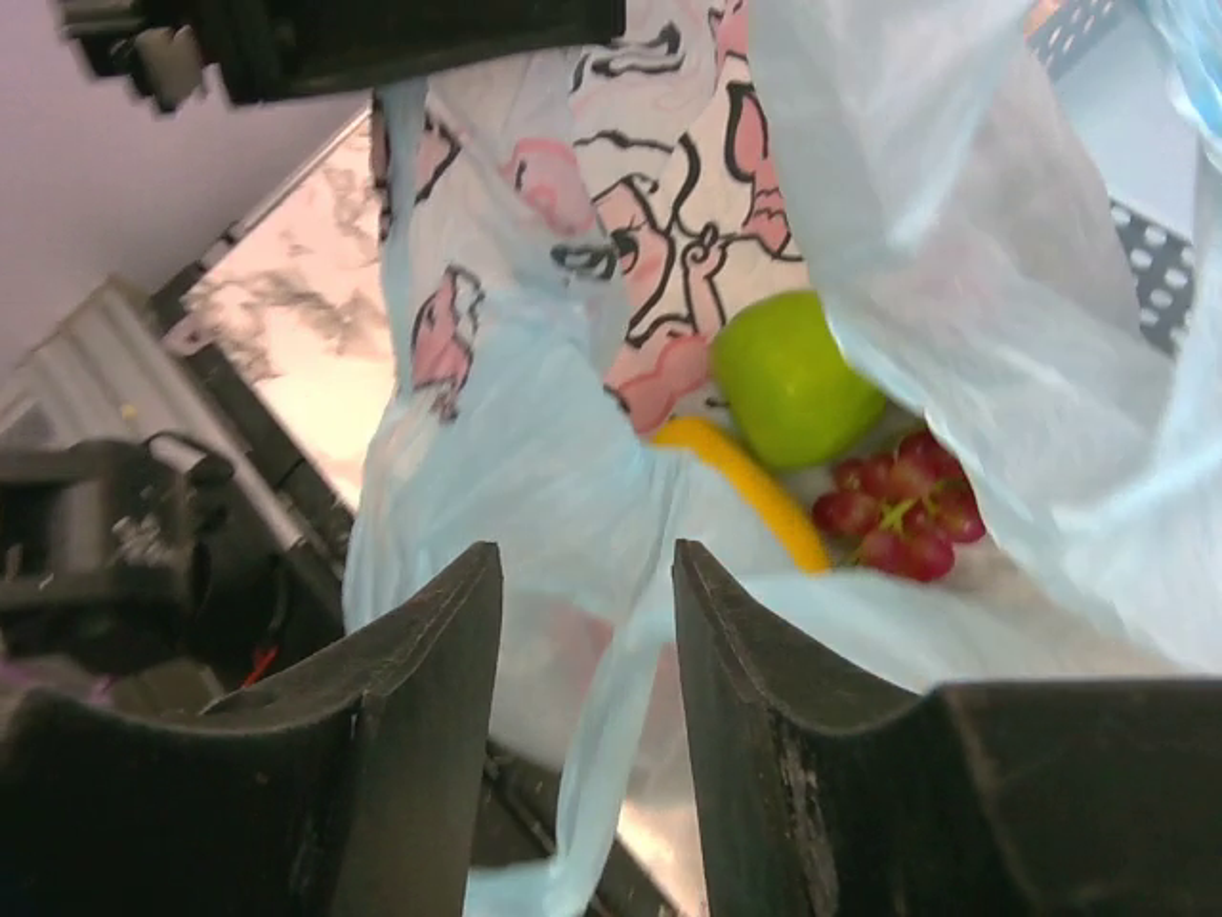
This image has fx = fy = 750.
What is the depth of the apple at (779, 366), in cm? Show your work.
Physical size ~ 7.3 cm
Edges: (743, 312), (838, 453)
Size in pixels = sqrt((838 - 743)**2 + (453 - 312)**2) = 170 px
Depth = focal length * physical size / size in pixels = 750 * 7.3 / 170 = 32.2 cm
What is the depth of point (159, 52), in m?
0.109
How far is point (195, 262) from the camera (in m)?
0.545
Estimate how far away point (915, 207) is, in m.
0.115
